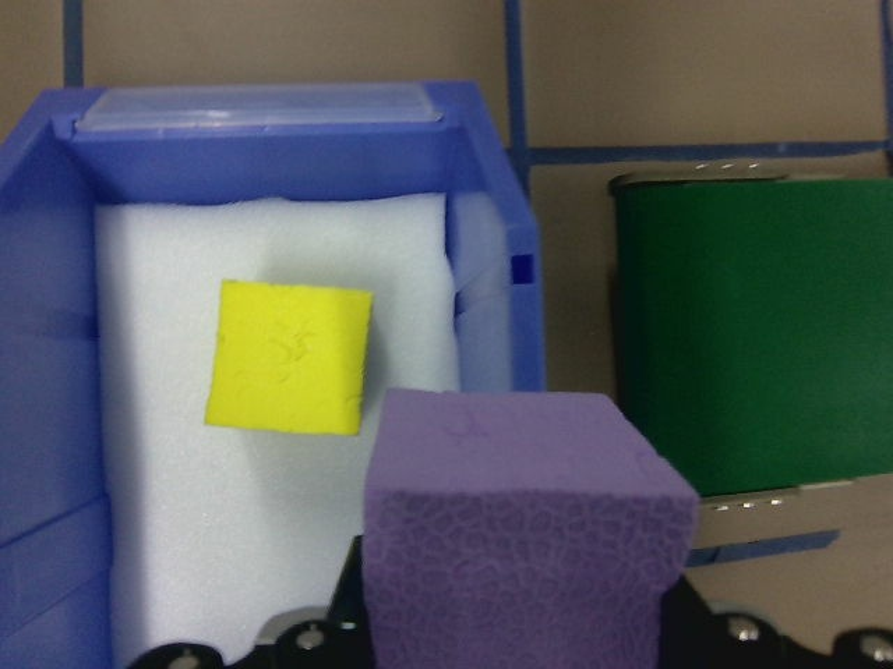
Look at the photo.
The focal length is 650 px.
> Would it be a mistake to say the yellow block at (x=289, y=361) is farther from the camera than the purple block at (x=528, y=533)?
No.
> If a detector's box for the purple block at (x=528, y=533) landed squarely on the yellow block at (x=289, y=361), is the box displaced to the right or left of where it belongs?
Left.
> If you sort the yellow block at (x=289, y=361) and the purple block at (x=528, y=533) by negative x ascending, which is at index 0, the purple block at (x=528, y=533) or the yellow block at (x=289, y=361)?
The purple block.
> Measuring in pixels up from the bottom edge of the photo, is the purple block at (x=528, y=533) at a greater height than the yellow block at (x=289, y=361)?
No.
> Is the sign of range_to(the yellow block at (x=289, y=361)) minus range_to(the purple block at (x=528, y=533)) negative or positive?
Positive.
